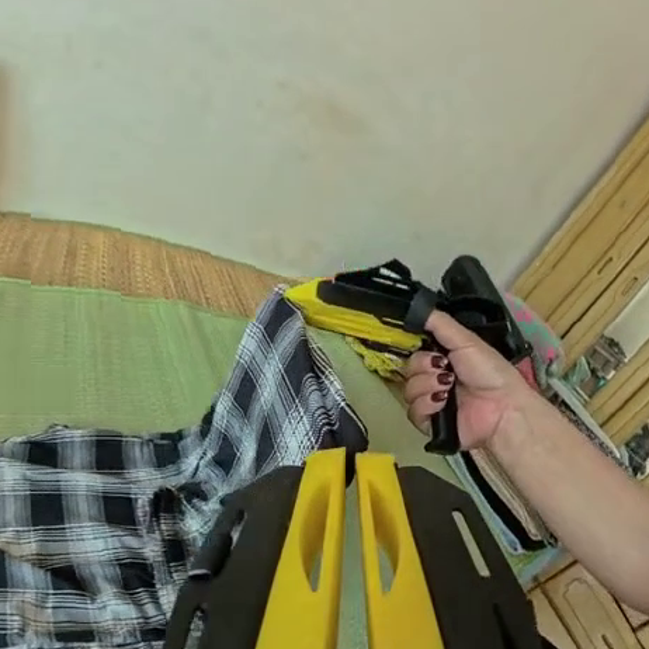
**How much deeper does the spot at (620, 283) sit in the image than the spot at (260, 547)?**
~56.2 inches

**Find the distance between the spot at (52, 344) and the camera.**
~23.3 inches

**Depth to the spot at (166, 374), please.**
~26.7 inches

**Identify the one closer to the camera: the spot at (30, 635) or the spot at (72, 259).**
the spot at (30, 635)

**Guess how far the spot at (229, 332) is from the lens.**
~35.4 inches

**Measure how far the spot at (30, 635) and the spot at (260, 547) are from each other.**
~14.5 inches

